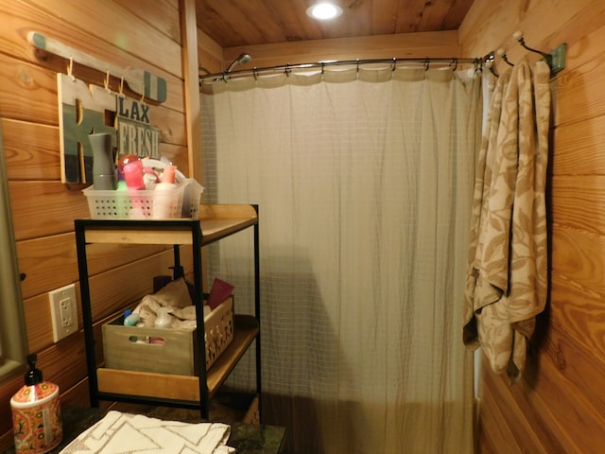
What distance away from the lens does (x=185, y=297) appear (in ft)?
3.99

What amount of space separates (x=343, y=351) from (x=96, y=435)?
1.20 metres

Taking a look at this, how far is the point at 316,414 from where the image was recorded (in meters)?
1.91

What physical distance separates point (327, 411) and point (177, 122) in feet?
4.86

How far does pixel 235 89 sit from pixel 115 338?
3.90ft

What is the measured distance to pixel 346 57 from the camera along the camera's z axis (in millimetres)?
2326

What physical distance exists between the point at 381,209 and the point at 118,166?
110 cm

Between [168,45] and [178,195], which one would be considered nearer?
[178,195]

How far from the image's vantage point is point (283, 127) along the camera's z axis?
68.6 inches

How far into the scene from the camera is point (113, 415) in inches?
34.8

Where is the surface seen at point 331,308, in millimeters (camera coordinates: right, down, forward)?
(134, 381, 1818)

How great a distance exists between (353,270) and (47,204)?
47.6 inches

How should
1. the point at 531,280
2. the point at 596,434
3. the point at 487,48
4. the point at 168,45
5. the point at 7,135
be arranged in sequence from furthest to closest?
the point at 487,48 → the point at 168,45 → the point at 531,280 → the point at 596,434 → the point at 7,135

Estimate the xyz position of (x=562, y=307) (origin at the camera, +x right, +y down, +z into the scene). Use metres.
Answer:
(0.76, 0.23, 1.13)

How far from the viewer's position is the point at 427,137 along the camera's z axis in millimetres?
1652

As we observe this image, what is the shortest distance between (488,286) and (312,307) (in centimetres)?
82

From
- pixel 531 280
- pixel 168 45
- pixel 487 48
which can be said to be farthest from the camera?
pixel 487 48

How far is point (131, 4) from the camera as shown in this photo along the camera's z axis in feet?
4.02

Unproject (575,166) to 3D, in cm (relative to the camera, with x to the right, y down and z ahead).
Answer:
(75, -16, 107)

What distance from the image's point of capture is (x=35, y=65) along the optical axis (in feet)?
2.93

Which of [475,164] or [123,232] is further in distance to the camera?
[475,164]

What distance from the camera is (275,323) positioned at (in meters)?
1.87

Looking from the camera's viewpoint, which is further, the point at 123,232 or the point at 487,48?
the point at 487,48
